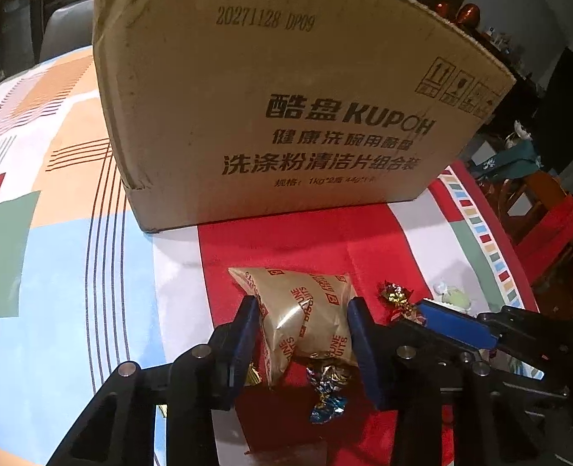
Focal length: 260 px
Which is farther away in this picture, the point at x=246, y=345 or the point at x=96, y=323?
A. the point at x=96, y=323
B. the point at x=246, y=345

A. the point at x=96, y=323

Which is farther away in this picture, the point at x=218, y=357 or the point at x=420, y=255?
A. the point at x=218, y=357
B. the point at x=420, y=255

B. the point at x=420, y=255

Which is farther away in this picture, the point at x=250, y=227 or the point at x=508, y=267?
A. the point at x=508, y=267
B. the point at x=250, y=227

A. the point at x=508, y=267

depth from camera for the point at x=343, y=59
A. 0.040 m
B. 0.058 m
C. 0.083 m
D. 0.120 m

C. 0.083 m

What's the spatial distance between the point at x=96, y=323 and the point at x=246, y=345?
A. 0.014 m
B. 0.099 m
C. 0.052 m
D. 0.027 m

B. 0.099 m

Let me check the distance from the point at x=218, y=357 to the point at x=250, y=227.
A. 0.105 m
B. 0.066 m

A. 0.105 m

